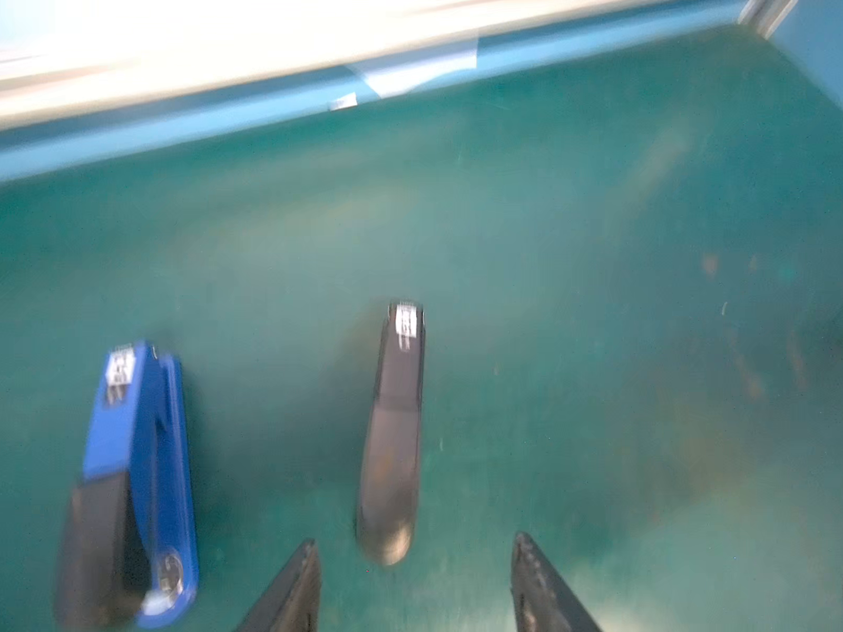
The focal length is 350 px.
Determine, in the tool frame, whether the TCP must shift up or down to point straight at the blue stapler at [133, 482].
Down
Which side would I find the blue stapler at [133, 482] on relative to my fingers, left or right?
Left
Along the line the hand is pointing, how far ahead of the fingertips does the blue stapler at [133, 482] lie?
Approx. 0.071 meters
